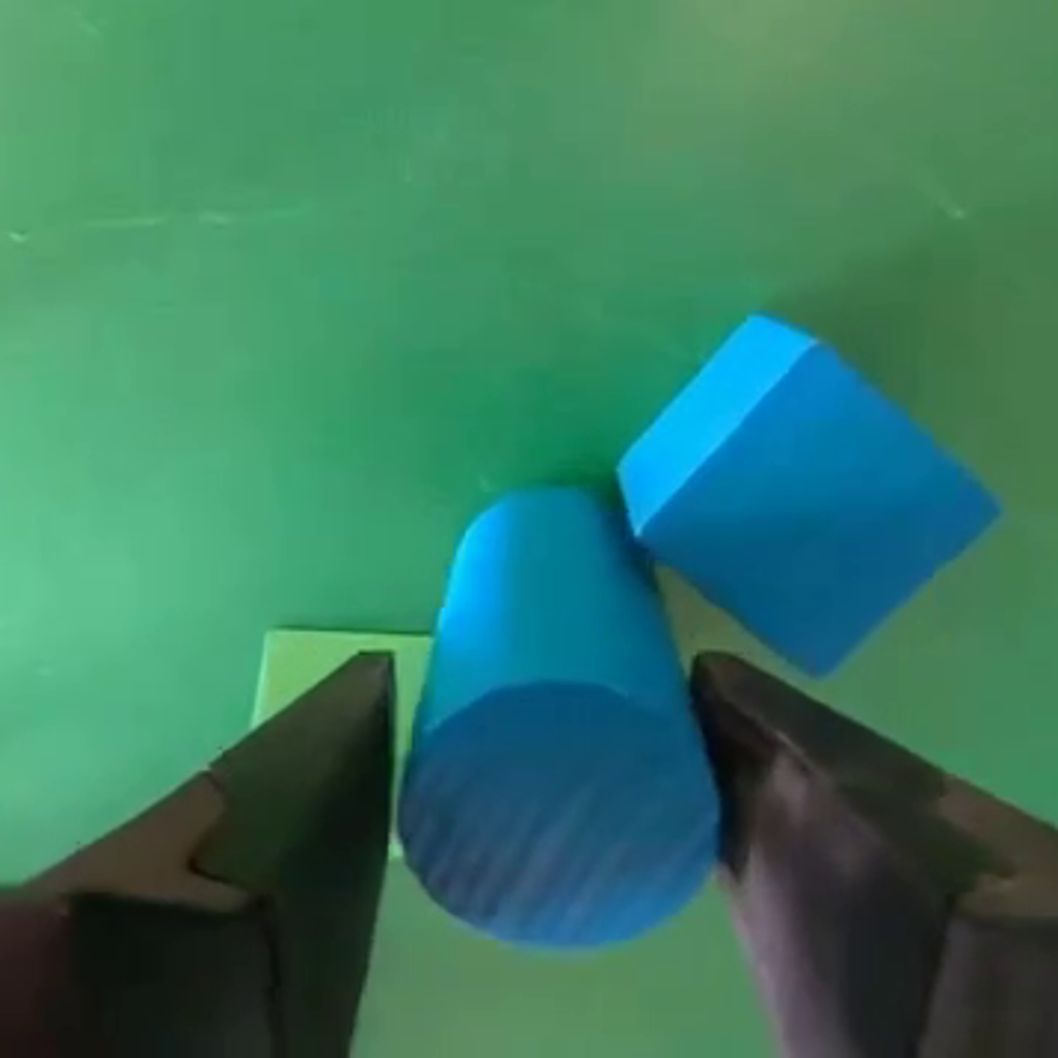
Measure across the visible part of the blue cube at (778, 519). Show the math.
Real span ≈ 2.7 cm
Edge pixels: (709, 596), (888, 398)
Span in pixels = sqrt((888 - 709)^2 + (596 - 398)^2) = 267 px
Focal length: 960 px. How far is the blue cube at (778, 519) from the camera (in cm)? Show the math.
Depth = focal length * real span / span in pixels = 960 * 2.7 / 267 = 9.7 cm
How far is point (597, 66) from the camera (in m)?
0.116
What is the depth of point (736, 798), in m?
0.092
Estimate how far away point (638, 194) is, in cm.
12.0
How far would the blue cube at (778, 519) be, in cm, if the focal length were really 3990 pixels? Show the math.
Depth = focal length * real span / span in pixels = 3990 * 2.7 / 267 = 40.3 cm
